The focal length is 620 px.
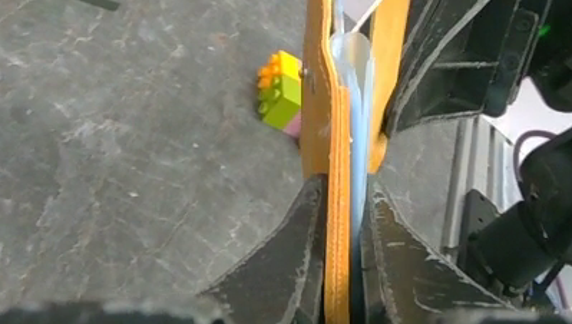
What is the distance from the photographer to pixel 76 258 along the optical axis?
0.331 metres

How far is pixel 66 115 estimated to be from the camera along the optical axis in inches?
15.20

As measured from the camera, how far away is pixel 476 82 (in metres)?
0.268

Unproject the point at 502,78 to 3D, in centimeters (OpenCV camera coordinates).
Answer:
(9.8, -3.8, 26.8)

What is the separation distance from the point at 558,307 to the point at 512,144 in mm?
284

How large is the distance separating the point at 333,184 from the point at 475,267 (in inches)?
18.17

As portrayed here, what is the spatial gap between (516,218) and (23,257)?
1.259 feet

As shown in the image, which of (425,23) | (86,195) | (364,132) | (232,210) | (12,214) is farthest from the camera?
(232,210)

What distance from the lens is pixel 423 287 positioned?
0.081 m

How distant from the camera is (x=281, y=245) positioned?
0.100 m

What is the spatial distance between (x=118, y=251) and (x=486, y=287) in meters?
0.323

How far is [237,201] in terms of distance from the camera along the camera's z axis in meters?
0.428

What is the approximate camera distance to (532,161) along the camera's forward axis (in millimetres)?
506

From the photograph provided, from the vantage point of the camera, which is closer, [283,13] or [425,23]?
[425,23]

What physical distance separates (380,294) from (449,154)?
62.6cm

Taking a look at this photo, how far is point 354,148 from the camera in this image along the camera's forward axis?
12.2 centimetres

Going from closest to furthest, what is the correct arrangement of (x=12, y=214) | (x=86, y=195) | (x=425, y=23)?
(x=425, y=23) → (x=12, y=214) → (x=86, y=195)

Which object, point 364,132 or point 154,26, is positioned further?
point 154,26

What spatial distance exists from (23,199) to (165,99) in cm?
14.2

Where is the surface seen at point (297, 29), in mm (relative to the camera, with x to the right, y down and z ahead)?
(13, -140, 648)

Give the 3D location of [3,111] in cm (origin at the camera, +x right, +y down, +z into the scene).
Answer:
(-15.5, -2.9, 36.1)

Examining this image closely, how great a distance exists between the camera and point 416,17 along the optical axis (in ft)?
0.763

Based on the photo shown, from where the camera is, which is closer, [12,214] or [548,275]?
[12,214]
